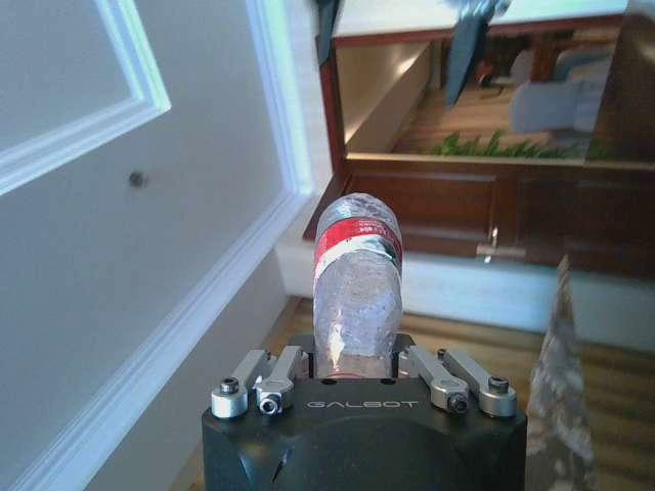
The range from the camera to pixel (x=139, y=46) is 1.58 m.
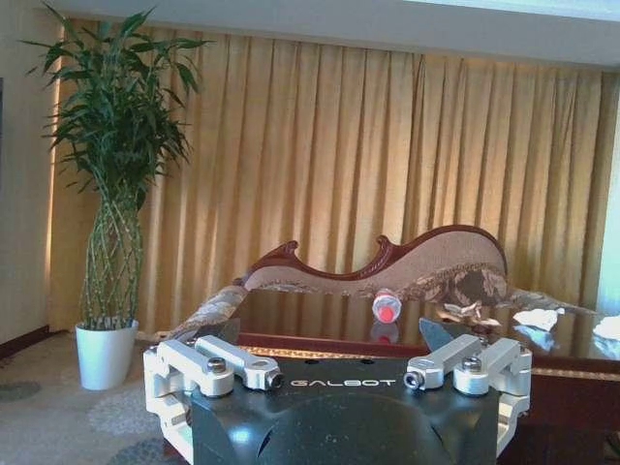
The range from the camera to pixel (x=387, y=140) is 2.90 m.
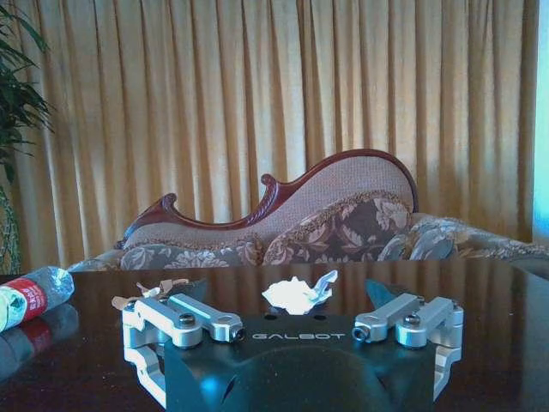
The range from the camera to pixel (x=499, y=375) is 0.31 m.
